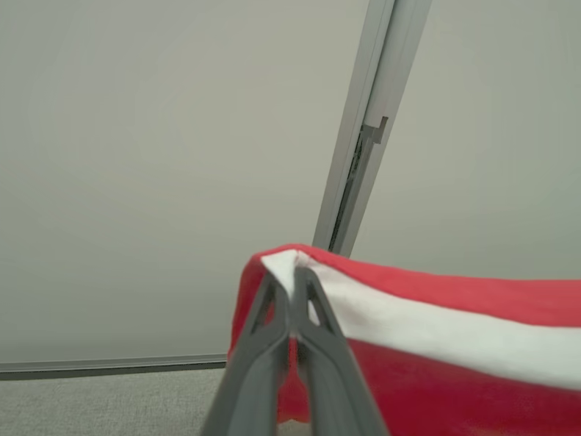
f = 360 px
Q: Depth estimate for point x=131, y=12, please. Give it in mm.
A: Roughly 379 millimeters.
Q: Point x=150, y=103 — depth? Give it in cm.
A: Estimated at 42.0 centimeters.
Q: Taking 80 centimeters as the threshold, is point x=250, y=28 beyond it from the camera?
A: No
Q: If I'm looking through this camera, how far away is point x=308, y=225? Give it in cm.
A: Roughly 54.3 centimeters.
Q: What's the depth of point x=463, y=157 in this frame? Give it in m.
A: Somewhere near 0.537 meters.
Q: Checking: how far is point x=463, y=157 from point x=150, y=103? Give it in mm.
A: Roughly 431 millimeters in a straight line.
